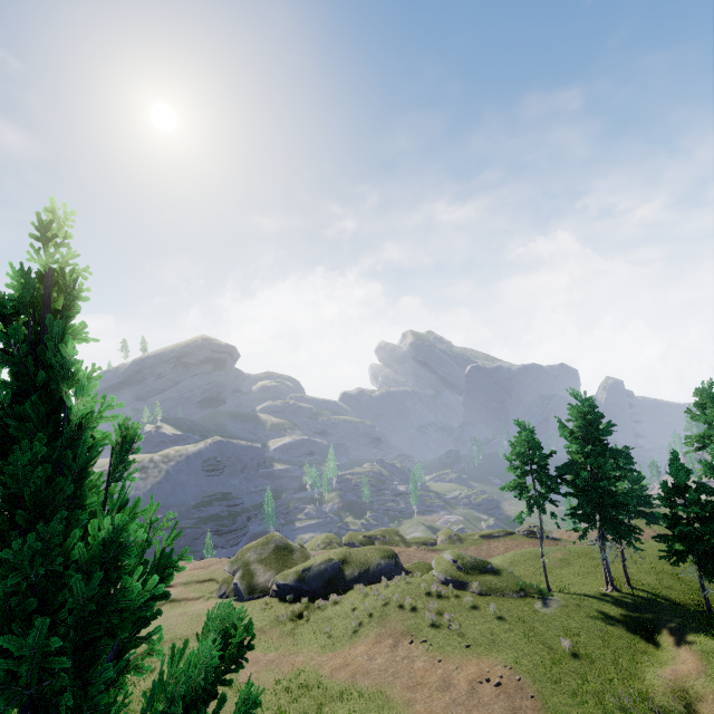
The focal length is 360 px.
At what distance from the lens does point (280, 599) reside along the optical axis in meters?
33.2

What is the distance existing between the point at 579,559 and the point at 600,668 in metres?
15.9

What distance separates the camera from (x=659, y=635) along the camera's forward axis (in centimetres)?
1933

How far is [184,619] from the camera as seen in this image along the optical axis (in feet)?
111

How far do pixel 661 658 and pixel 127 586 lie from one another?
26.6 m

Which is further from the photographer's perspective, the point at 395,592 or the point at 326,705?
the point at 395,592

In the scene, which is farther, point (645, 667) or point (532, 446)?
point (532, 446)

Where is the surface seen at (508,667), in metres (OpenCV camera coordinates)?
(7.91, 16.26, 18.69)

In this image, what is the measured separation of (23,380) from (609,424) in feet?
96.2

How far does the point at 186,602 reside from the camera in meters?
39.1

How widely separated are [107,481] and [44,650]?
116cm

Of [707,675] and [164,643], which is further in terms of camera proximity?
[164,643]

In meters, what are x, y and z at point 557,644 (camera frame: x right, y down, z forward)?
(11.16, 16.01, 19.89)

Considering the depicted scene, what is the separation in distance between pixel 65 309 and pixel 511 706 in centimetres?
2327

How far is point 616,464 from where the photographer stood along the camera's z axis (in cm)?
2430

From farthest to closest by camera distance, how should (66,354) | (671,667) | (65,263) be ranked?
(671,667) > (65,263) > (66,354)

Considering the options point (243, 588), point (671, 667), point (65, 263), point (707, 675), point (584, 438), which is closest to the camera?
point (65, 263)

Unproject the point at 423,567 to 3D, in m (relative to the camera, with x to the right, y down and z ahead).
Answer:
(5.97, 18.91, 32.09)

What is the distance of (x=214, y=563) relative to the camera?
5403 centimetres

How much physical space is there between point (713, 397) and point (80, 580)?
39.2 m

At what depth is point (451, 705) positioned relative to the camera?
1712cm

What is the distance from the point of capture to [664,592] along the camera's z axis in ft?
78.4

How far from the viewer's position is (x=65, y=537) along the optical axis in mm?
2289
